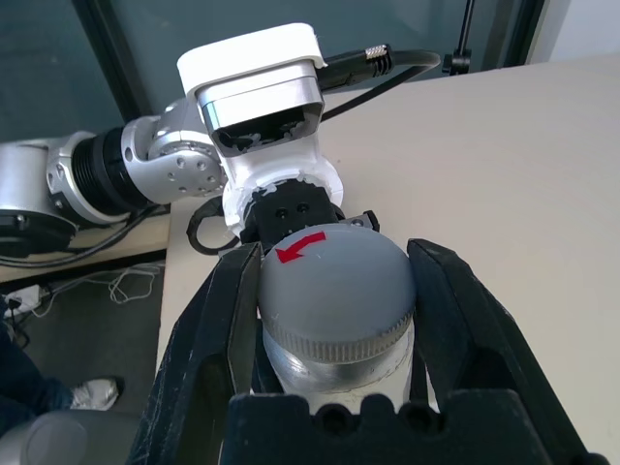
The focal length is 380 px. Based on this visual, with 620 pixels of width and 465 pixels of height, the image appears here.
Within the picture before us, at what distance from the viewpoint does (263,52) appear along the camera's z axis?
15.5cm

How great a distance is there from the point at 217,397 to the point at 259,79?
125 mm

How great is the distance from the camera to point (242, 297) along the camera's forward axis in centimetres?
9.5

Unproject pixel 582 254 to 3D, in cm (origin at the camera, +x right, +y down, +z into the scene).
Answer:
(28.9, 2.3, 38.9)

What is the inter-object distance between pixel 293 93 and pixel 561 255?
1.202 ft

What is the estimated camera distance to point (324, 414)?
2.44 inches

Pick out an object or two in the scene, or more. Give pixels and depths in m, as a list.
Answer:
- red arrow (298, 246): 0.125 m

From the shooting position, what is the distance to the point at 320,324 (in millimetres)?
105

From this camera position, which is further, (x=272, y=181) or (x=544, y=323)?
(x=544, y=323)

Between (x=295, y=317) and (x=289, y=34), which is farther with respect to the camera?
(x=289, y=34)

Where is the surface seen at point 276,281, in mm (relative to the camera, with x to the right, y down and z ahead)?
(-8, 15, 116)

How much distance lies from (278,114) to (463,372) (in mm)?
121

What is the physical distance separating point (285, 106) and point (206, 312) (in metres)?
0.101

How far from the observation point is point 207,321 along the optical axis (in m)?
0.085

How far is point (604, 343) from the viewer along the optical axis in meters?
0.317

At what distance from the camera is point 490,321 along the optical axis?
0.084m

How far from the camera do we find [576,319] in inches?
13.24

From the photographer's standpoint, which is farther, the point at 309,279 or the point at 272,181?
the point at 272,181
